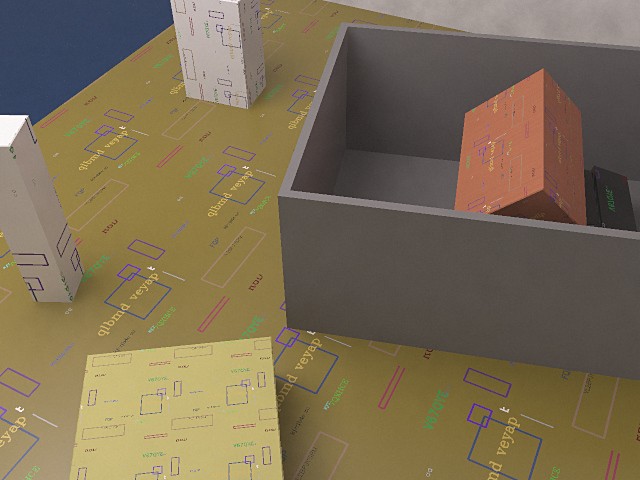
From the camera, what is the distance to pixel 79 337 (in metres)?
0.670

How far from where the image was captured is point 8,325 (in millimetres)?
682

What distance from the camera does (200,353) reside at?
0.582 metres

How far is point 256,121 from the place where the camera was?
92.7 cm

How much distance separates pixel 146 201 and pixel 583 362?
505 mm

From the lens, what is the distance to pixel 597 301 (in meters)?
0.569

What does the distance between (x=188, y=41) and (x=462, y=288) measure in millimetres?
527

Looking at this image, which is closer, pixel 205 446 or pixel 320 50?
pixel 205 446

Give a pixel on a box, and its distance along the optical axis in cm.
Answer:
[524,155], 60.0 cm

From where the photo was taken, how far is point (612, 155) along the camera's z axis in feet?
2.648

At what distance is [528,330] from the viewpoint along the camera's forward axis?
0.610 m

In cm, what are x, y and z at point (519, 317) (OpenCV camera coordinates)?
(17.3, 6.7, 60.0)

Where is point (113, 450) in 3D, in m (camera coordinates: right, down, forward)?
(-0.155, 0.158, 0.519)

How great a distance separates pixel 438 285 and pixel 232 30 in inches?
18.20

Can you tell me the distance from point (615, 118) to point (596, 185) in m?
0.091

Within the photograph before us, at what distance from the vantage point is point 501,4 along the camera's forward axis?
3.428 feet

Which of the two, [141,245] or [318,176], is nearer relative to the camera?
[318,176]

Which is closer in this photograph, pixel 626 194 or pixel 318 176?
pixel 318 176
